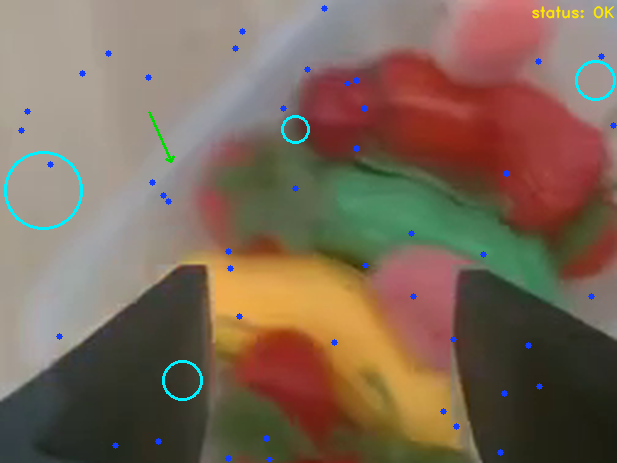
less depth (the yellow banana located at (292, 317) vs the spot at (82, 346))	spot at (82, 346)
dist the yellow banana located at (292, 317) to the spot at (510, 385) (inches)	4.6
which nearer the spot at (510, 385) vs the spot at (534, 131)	spot at (510, 385)
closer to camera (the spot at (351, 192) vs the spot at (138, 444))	spot at (138, 444)
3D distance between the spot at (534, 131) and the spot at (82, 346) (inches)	6.3
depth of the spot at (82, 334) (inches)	9.3
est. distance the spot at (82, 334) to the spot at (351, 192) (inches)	3.6
